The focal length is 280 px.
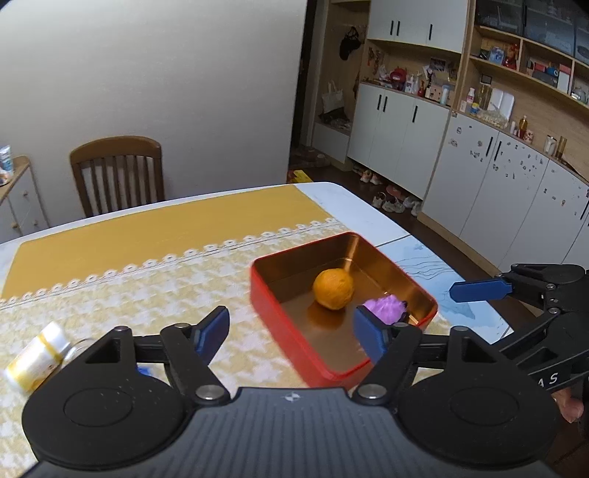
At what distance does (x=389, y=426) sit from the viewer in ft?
0.156

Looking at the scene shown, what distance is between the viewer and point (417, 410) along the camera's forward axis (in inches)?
1.97

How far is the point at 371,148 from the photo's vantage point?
2.388 metres

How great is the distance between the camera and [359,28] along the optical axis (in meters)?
2.264

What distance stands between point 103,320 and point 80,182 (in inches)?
37.26

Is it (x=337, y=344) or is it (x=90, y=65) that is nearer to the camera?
(x=337, y=344)

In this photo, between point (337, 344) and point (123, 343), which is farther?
point (337, 344)

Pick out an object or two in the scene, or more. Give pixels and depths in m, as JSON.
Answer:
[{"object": "purple toy", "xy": [387, 309], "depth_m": 0.319}, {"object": "orange ball", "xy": [333, 289], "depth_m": 0.334}, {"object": "red tin box", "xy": [274, 313], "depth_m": 0.296}]

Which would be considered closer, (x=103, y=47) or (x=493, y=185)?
(x=103, y=47)

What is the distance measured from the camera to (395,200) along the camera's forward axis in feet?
7.344

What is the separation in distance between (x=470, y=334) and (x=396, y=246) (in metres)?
0.462

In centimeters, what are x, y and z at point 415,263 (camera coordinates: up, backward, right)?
(-3.3, -48.5, 23.2)

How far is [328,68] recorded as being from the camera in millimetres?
2610

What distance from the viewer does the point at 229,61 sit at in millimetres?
979

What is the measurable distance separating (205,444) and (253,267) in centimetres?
30.3

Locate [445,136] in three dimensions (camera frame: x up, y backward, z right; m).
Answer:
(0.811, -1.710, 1.147)

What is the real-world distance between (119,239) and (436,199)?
212.8 centimetres

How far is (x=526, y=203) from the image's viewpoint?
4.273 feet
